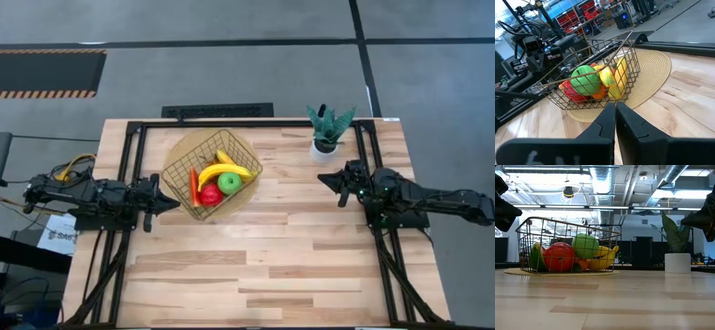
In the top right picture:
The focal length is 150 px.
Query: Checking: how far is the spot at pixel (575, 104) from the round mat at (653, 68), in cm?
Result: 25.6 centimeters
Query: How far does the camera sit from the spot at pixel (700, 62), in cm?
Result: 35.0 centimeters
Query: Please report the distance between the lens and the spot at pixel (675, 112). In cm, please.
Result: 26.7 centimeters
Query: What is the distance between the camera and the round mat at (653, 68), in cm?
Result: 42.2 centimeters
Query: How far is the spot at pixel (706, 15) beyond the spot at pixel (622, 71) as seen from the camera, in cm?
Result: 208.4 centimeters
